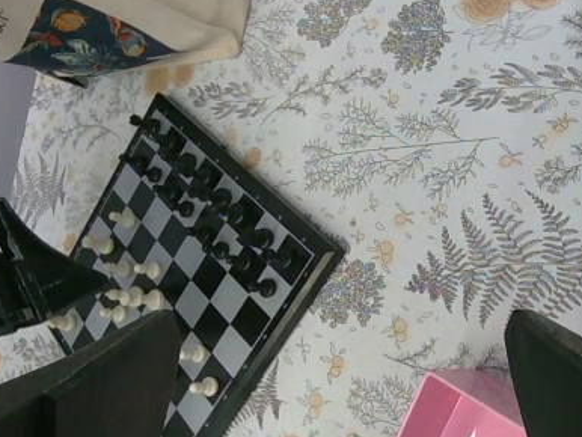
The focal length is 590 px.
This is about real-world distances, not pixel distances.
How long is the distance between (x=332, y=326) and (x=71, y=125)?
442mm

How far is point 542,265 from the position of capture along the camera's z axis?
0.37m

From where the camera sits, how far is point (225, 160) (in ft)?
1.77

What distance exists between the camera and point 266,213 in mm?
499

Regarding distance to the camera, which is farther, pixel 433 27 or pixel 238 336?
pixel 238 336

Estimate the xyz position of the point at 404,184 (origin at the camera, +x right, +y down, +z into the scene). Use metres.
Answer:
(0.086, -0.025, 0.443)

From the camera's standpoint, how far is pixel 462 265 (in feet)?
1.32

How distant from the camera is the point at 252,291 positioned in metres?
0.49

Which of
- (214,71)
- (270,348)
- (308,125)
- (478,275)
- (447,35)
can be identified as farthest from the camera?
(214,71)

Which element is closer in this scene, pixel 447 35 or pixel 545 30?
pixel 545 30

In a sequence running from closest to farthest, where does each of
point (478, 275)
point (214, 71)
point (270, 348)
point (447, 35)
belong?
point (478, 275) → point (447, 35) → point (270, 348) → point (214, 71)

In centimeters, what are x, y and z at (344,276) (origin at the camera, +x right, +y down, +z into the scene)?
(4.2, 4.6, 46.1)

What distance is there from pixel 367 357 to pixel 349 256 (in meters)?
0.08

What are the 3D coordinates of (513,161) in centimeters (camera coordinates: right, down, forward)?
(15.2, -3.9, 39.5)

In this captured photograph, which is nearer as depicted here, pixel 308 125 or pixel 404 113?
pixel 404 113

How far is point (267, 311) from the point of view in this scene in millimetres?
481

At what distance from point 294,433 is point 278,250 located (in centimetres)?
14.7

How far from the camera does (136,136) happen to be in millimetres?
626

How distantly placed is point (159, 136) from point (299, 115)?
15.7 centimetres

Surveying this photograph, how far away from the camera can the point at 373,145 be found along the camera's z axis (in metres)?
0.47

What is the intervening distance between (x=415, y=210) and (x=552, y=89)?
0.411ft

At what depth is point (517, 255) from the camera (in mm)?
382

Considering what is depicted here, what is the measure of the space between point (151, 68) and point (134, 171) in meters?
0.12
